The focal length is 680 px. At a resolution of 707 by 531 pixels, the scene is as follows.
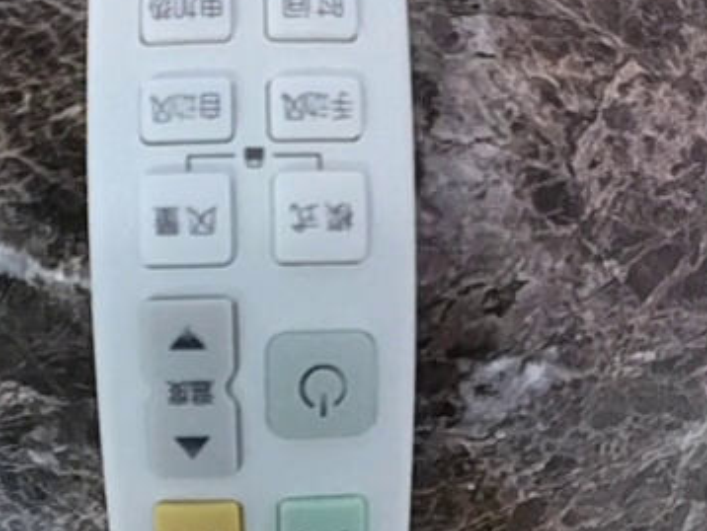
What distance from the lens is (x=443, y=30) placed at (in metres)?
0.092

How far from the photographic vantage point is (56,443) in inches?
3.40

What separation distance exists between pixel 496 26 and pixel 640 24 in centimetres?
2.6

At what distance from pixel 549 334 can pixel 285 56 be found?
0.055m

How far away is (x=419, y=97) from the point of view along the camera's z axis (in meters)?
0.092

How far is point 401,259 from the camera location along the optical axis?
7.8 cm

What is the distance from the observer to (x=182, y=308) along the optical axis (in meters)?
0.074

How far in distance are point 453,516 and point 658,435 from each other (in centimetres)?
3.7

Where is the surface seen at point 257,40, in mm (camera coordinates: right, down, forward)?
(-10, -26, 74)

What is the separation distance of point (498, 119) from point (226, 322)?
4.9 centimetres

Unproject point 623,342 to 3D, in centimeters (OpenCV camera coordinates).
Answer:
(4.2, 1.1, 10.0)

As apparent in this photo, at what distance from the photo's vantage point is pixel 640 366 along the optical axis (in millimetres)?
100

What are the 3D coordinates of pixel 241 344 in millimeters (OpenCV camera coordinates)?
(-12, 9, 75)

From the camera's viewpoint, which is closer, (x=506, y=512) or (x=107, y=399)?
(x=107, y=399)

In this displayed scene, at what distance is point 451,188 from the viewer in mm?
94

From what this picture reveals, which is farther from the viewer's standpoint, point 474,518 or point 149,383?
point 474,518

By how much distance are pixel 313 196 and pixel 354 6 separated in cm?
2.3

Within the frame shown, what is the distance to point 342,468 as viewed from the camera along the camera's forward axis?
0.254 feet

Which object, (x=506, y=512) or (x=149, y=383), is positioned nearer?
(x=149, y=383)

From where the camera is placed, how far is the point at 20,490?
3.38 inches
